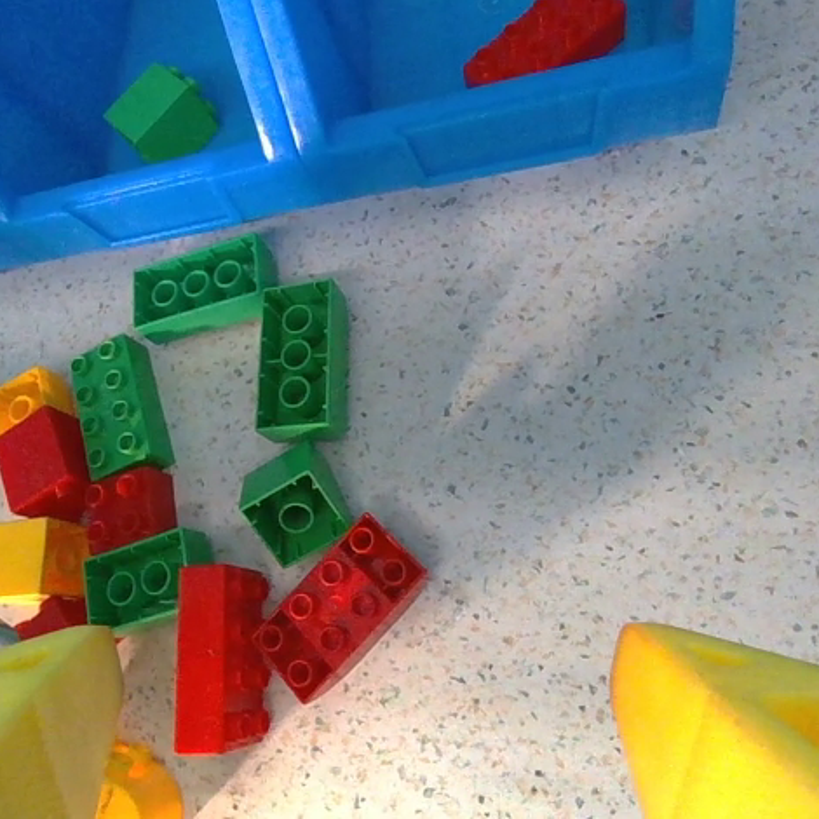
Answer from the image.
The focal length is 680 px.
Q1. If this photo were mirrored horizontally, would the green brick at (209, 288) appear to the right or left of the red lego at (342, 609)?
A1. right

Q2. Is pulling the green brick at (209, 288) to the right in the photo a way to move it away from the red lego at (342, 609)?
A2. no

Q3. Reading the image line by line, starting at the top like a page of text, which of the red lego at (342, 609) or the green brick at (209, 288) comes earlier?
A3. the green brick

